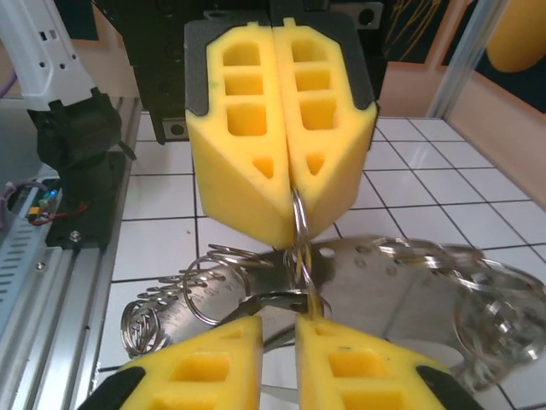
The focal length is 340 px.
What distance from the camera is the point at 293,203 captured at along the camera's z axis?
0.250ft

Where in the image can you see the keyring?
(296, 218)

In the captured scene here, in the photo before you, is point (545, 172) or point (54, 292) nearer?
point (54, 292)

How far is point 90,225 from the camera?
1.400 ft

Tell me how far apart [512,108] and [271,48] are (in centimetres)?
78.9

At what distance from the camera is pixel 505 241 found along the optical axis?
0.518 m

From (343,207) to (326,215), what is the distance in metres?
0.010

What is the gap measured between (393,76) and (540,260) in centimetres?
49.8

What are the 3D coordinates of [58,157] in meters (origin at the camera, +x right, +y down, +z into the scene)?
(-0.243, -0.058, 0.378)

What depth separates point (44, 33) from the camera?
0.331 m

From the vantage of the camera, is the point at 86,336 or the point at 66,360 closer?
the point at 66,360

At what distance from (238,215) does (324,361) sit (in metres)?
0.042

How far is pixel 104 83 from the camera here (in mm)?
679

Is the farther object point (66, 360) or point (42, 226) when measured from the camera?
point (42, 226)

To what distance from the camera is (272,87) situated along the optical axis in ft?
0.292

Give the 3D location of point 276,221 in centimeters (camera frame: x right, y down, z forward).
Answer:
(0.1, 0.3, 7.9)

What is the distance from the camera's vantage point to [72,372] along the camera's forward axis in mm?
308

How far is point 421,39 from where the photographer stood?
743mm
